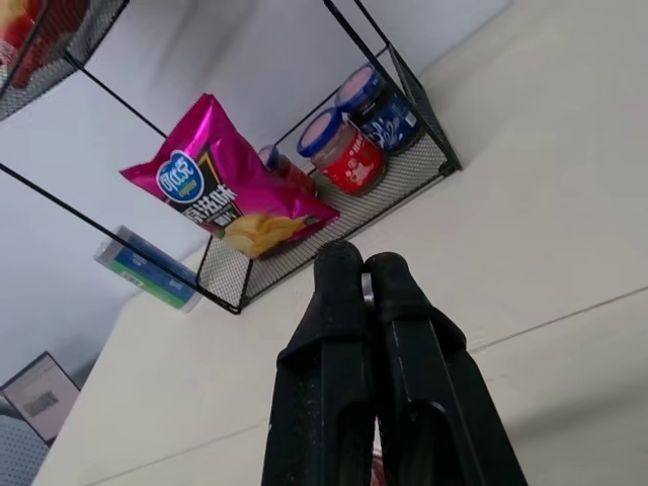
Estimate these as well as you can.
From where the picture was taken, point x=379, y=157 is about 42.5cm away.
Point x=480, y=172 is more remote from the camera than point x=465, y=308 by 6.6cm.
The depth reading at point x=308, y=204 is 43.4cm.
